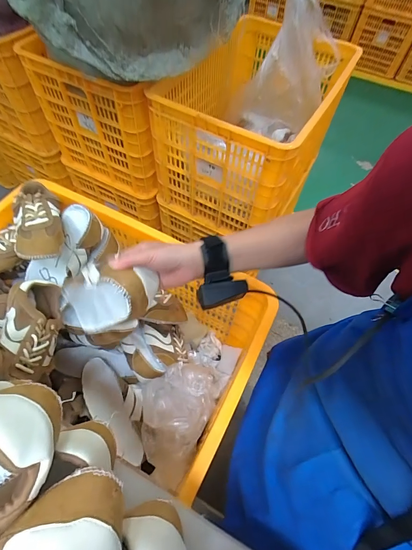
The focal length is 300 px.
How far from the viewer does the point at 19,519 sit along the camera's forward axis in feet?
0.674

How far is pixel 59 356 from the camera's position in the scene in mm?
721

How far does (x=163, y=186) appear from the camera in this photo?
3.266 feet

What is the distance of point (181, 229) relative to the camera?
3.704ft

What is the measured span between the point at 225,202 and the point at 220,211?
0.047 meters

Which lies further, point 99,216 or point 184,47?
point 184,47

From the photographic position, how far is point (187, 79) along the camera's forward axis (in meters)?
0.878

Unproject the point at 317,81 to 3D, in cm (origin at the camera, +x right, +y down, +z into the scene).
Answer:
(39.2, -68.2, 105.7)

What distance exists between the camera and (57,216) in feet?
1.828

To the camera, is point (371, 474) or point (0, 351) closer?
point (371, 474)

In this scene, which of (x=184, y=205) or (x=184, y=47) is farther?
(x=184, y=205)

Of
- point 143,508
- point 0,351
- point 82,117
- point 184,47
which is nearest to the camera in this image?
point 143,508

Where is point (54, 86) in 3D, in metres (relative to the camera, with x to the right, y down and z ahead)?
(-0.440, -0.548, 0.869)

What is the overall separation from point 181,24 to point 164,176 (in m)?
0.385

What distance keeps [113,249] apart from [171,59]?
483mm

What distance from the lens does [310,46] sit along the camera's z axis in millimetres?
1005

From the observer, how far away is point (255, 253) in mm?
414

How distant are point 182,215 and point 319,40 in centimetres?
72.2

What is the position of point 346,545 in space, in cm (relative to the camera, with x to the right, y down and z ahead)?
(16.5, 31.7, 35.1)

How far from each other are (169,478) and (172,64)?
0.878 metres

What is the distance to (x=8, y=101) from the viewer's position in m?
1.019

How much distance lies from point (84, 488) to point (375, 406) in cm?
30.3

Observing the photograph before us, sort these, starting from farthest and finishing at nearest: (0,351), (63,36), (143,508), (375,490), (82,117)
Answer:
1. (82,117)
2. (63,36)
3. (0,351)
4. (375,490)
5. (143,508)
